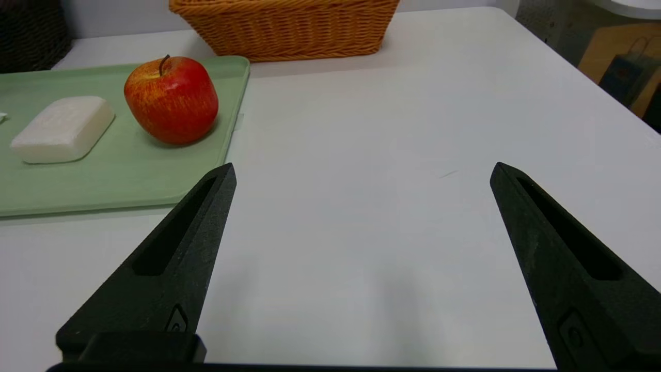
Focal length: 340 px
Is the apple more than 5.8 centimeters in width? yes
What's the distance to the dark basket from the camera position? Answer in cm. roughly 46.3 centimeters
Estimate the distance from the camera to the green tray. Answer in cm. roughly 30.9 centimeters
